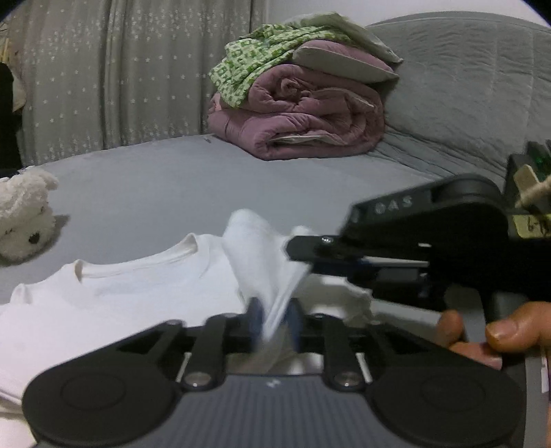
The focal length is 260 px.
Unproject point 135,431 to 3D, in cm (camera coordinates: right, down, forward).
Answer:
(-2.9, 3.9, 3.7)

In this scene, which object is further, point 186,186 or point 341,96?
point 341,96

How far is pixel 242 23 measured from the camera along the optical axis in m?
1.539

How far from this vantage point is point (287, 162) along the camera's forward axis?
2.110 ft

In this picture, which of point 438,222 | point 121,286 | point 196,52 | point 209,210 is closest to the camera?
point 438,222

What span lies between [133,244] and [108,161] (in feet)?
2.095

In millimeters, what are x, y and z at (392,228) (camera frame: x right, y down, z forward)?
(54, -6, 109)

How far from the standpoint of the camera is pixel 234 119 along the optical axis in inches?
30.32

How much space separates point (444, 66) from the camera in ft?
1.737

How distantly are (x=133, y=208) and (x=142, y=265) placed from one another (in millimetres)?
181

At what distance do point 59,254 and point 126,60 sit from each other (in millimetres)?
1919

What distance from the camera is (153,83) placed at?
151.9 cm

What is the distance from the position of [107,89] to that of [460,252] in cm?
214.5

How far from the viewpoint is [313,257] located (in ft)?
0.485

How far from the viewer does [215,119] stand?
3.097 feet

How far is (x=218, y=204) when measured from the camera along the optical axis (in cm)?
38.3

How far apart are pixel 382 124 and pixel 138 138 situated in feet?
5.640

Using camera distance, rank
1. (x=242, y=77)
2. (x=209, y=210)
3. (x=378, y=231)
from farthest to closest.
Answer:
(x=242, y=77), (x=209, y=210), (x=378, y=231)

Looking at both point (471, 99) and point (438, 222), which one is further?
point (471, 99)

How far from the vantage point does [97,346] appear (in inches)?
5.65

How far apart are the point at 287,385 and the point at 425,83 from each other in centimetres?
91.9

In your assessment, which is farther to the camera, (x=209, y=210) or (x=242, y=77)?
(x=242, y=77)

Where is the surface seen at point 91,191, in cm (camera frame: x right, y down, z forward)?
(-38.9, -11.0, 44.2)
